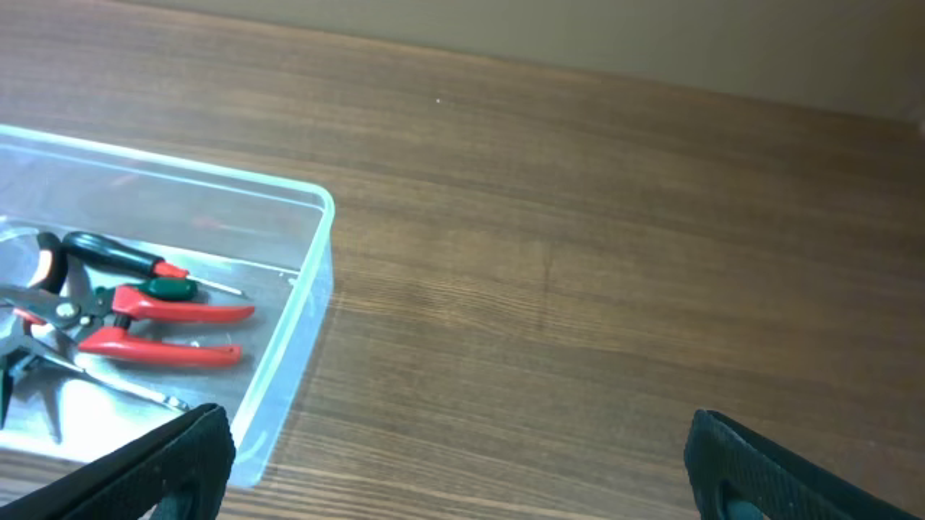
Does the container at (257, 257) lie left or right of the jaws?
Answer: Left.
How far laterally do the gripper fingers have to travel to be aligned with the black-and-red screwdriver at (97, 250) (centimetres)?
Answer: Left 27.3 centimeters.
How much approach distance remains between the fingertips and the container at (257, 257) (centimetres)?
Answer: 28.0 centimeters.
Approach-axis distance from fingertips to the black-and-red screwdriver at (97, 250), please. Measure in centimetres.
Answer: 24.6 centimeters.
